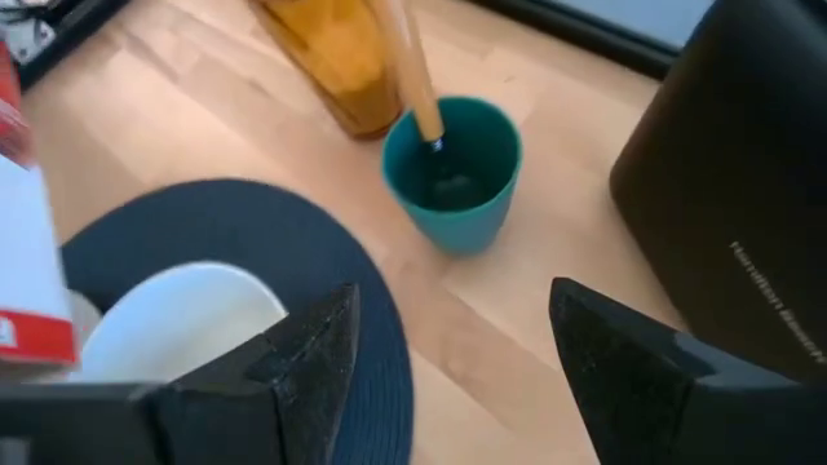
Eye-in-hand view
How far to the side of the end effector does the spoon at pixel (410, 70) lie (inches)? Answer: left by 0.5 in
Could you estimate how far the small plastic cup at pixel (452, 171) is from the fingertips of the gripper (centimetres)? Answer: 19.3 cm
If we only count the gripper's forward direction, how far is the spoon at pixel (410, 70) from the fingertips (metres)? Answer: 0.148 m
